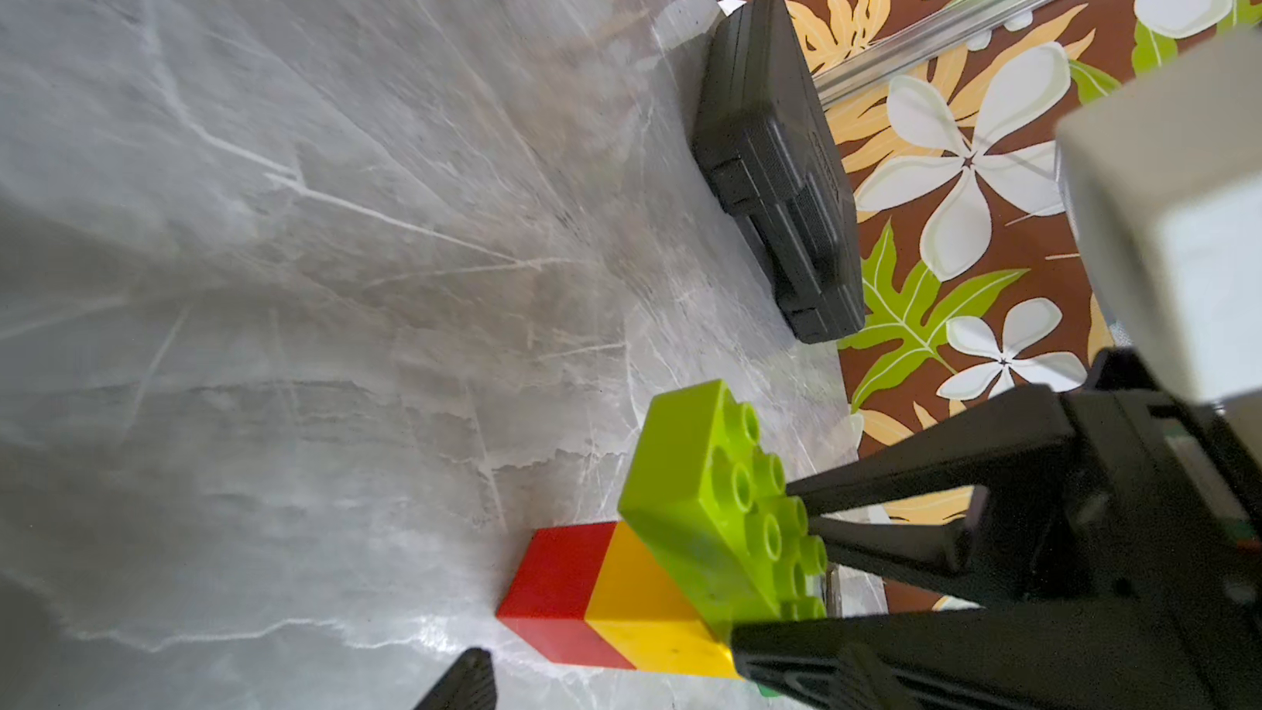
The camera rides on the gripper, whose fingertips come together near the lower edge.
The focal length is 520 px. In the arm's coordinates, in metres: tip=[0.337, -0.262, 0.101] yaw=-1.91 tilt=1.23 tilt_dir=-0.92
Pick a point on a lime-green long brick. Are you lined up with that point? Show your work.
Lime-green long brick: at (711, 509)
Spot straight below the gripper: (388, 669)
Offset right in the picture ~ -0.002 m
Offset up in the picture ~ 0.027 m
Picture right, in the arm's axes = (cos(yaw), sin(yaw)) = (cos(-1.91), sin(-1.91)) = (-0.333, -0.943)
Picture up, in the arm's axes = (-sin(yaw), cos(yaw)) = (0.943, -0.333)
Move = offset right * picture right + offset up * picture up = -0.002 * (-0.333, -0.943) + 0.027 * (0.943, -0.333) = (0.026, -0.007) m
Goal = tip + move = (0.337, -0.262) + (0.026, -0.007) = (0.363, -0.269) m
Distance to move = sqrt(0.026**2 + (-0.007)**2) = 0.027 m
Lined up (within 0.02 m)? 0.027 >= 0.02, so no
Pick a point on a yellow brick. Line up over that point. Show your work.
Yellow brick: at (639, 612)
Spot straight below the gripper: (388, 669)
Offset right in the picture ~ 0.031 m
Offset up in the picture ~ 0.012 m
Picture right, in the arm's axes = (cos(yaw), sin(yaw)) = (cos(-1.91), sin(-1.91)) = (-0.333, -0.943)
Picture up, in the arm's axes = (-sin(yaw), cos(yaw)) = (0.943, -0.333)
Move = offset right * picture right + offset up * picture up = 0.031 * (-0.333, -0.943) + 0.012 * (0.943, -0.333) = (0.001, -0.033) m
Goal = tip + move = (0.337, -0.262) + (0.001, -0.033) = (0.338, -0.295) m
Distance to move = sqrt(0.001**2 + (-0.033)**2) = 0.033 m
Lined up before the move (within 0.02 m)? 0.033 >= 0.02, so no
